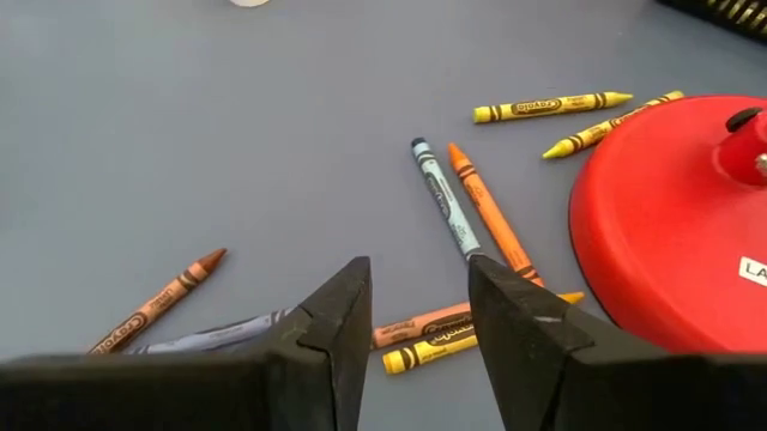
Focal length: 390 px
To line up with the orange crayon at (150,311), the gripper must shift left.
To line up with the yellow crayon at (587,102), the gripper must shift right.
To line up with the blue crayon at (438,186), the gripper must shift right.
The axial distance from the jaws to the orange crayon at (150,311) is 53 mm.
Along where the gripper points, the separation between its tips and the yellow crayon at (587,102) is 134 mm.
